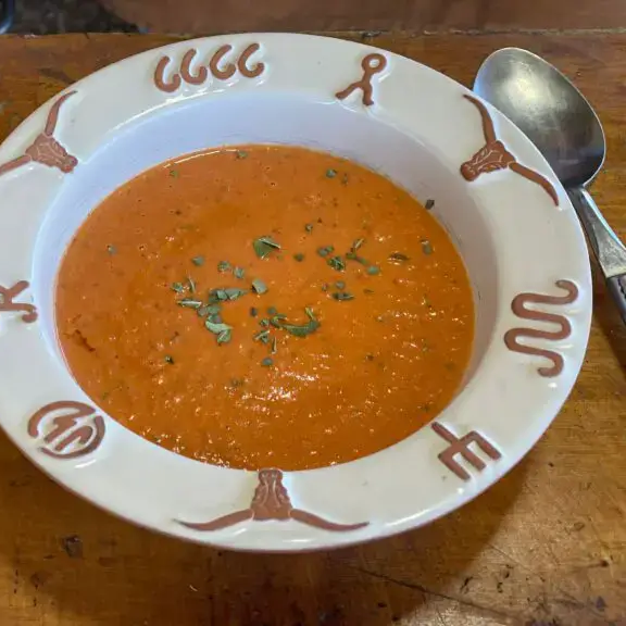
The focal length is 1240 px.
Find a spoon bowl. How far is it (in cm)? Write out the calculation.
Position in the image: (546, 112)
Edges: (492, 53), (599, 170)
Apparent span = √((599 - 492)² + (170 - 53)²) = 159 px
Actual span ≈ 6.4 cm
Depth = focal length × actual span / apparent span = 1240 × 6.4 / 159 = 49.9 cm
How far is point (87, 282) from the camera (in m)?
0.449
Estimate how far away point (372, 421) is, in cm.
41.7
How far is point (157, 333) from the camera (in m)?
0.435
